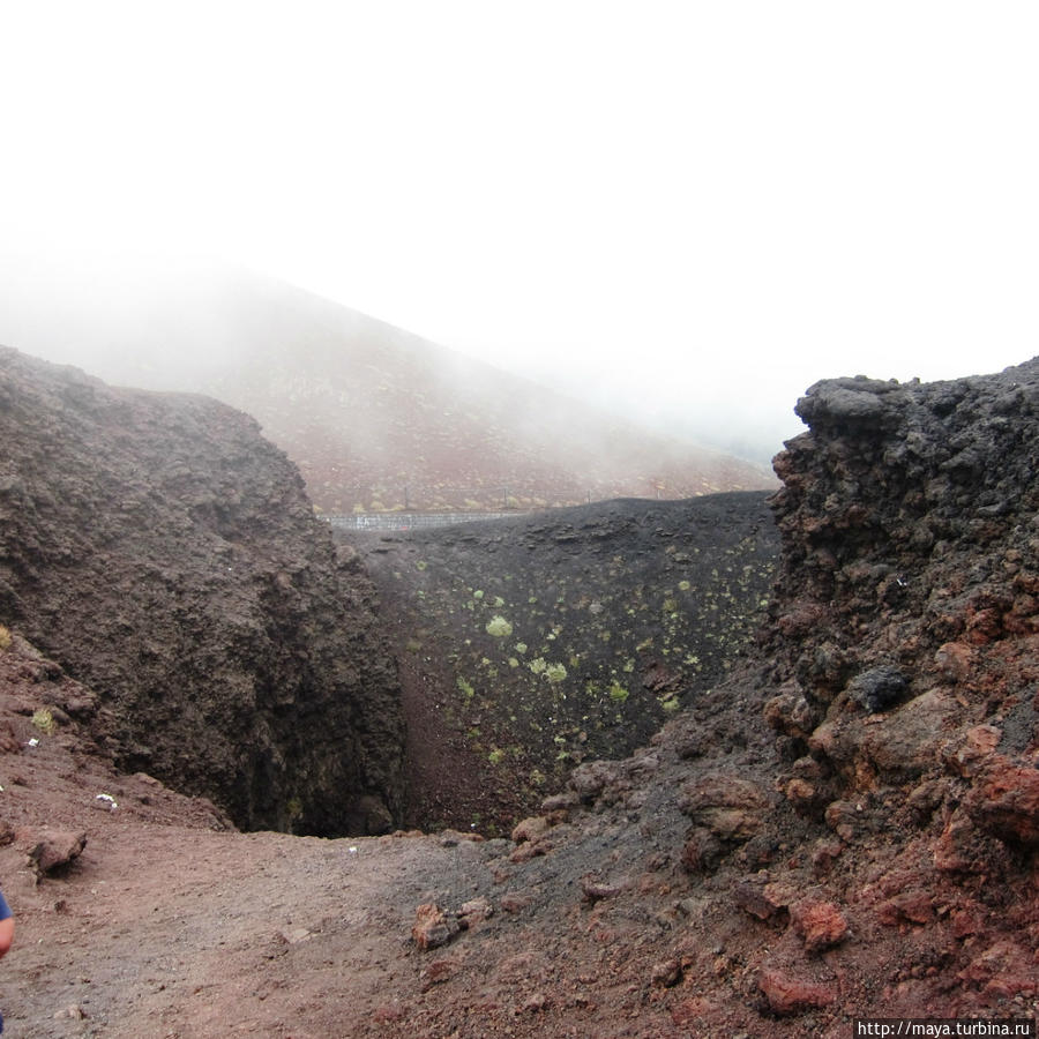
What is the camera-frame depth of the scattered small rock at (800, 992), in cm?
331.4
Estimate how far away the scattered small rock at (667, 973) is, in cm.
403.5
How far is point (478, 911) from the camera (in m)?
5.957
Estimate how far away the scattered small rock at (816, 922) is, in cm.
358.6
